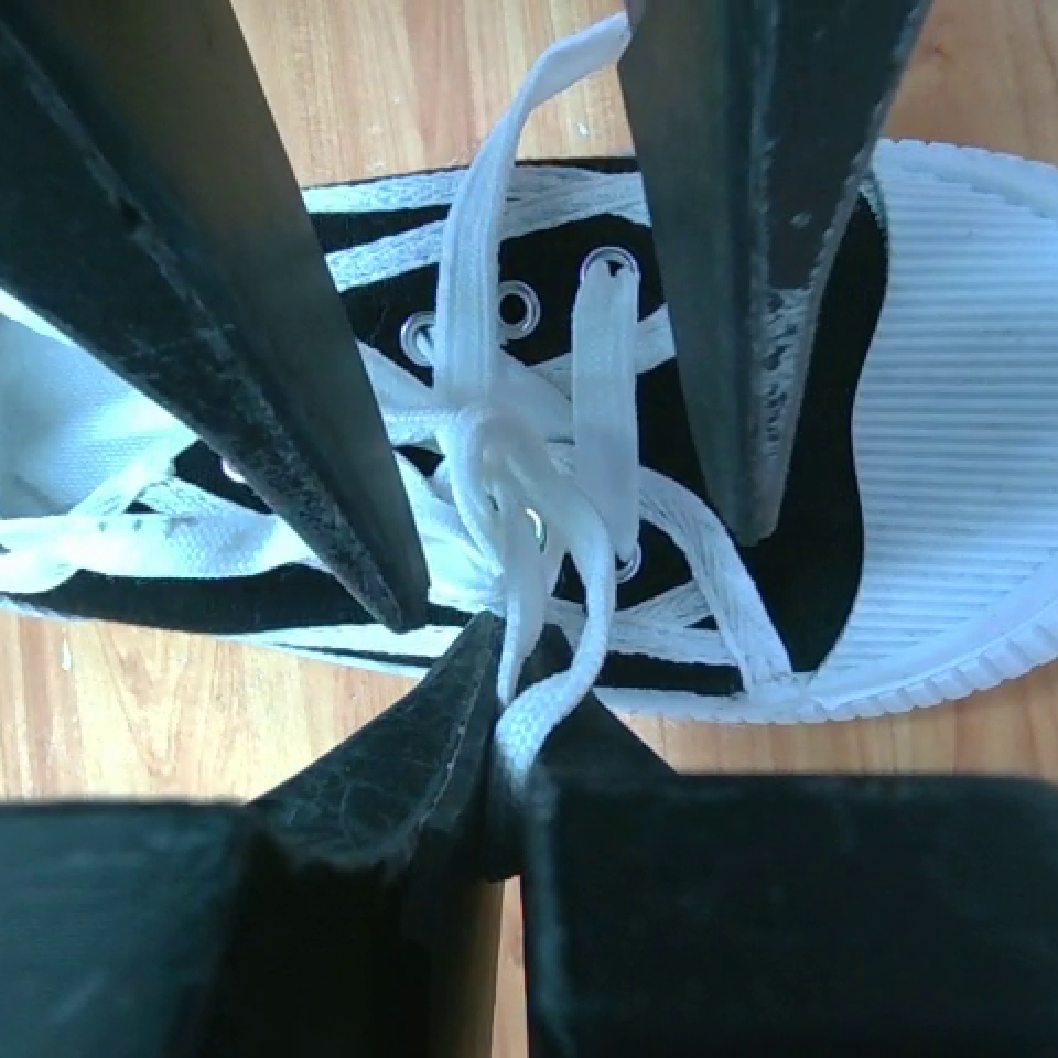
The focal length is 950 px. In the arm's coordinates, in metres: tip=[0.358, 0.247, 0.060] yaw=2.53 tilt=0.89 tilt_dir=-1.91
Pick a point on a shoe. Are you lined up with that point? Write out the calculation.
Shoe: pixel (1015, 386)
Going straight down, the gripper lands at: (601, 604)
Offset right in the image ≈ 0.072 m
Offset up in the image ≈ 0.037 m
Image right, in the arm's axes = (cos(yaw), sin(yaw)) = (cos(2.53), sin(2.53)) = (-0.819, 0.574)
Image up, in the arm's axes = (-sin(yaw), cos(yaw)) = (-0.574, -0.819)
Move = offset right · image right + offset up · image up = 0.072 · (-0.819, 0.574) + 0.037 · (-0.574, -0.819) = (-0.080, 0.011) m
New position = tip + move = (0.358, 0.247) + (-0.080, 0.011) = (0.278, 0.258) m
Length of the move = √((-0.080)² + 0.011²) = 0.081 m
Lined up (within 0.02 m)? 0.081 ≥ 0.02, so no
